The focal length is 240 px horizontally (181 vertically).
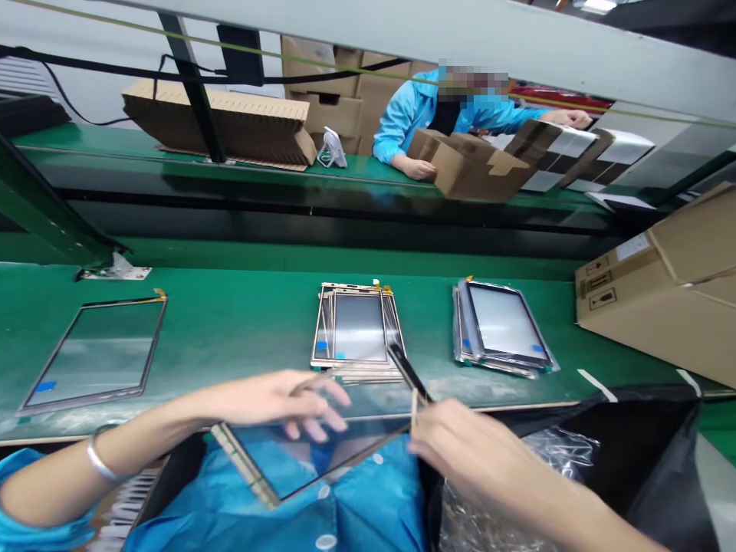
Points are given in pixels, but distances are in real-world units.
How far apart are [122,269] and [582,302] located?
965 mm

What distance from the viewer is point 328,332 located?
40.3 centimetres

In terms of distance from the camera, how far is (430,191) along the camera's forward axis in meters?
1.095

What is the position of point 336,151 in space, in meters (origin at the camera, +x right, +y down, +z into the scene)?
(-0.123, -0.631, 0.937)

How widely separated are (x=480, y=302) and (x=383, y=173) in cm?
97.0

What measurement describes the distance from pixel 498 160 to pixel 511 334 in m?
0.909

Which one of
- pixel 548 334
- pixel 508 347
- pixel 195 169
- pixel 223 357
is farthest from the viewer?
pixel 195 169

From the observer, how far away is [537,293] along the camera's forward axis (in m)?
0.638

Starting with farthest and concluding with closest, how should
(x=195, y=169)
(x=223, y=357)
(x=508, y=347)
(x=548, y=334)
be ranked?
1. (x=195, y=169)
2. (x=548, y=334)
3. (x=508, y=347)
4. (x=223, y=357)

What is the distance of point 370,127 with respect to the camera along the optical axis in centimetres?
115.0

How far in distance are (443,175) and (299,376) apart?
1.060 meters

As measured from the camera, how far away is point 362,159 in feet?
4.061

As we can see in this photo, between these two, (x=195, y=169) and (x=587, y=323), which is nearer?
(x=587, y=323)

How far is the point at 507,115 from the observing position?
4.043 ft

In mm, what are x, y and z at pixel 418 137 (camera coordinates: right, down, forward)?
(224, -828, 1126)

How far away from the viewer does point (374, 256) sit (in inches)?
26.00

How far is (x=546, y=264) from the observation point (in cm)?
78.4

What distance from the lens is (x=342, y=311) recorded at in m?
0.440

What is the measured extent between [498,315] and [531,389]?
163 millimetres

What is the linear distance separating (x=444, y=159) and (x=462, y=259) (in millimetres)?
584

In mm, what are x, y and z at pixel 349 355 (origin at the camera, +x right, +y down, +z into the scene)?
(-30, 163, 376)

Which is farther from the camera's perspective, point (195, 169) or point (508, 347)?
point (195, 169)
